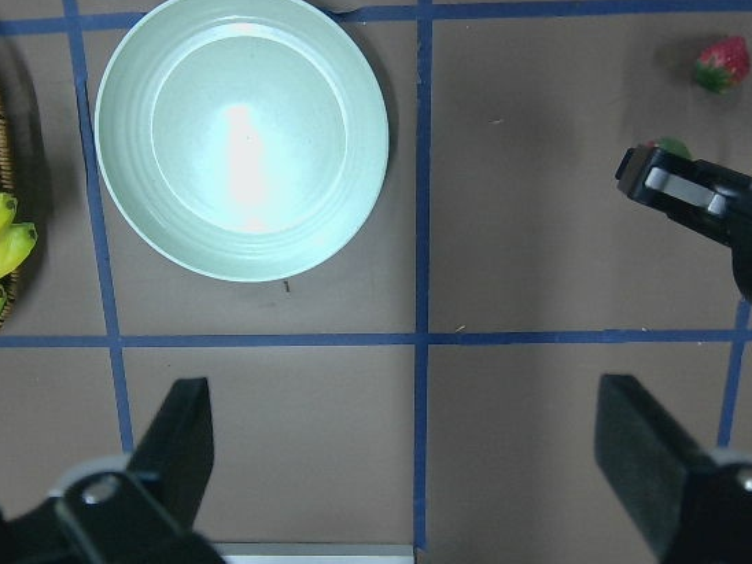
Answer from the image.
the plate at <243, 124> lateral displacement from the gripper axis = Left: 9.6cm.
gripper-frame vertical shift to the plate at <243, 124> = Up: 5.3cm.
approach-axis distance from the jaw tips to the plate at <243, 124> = 29.8cm.
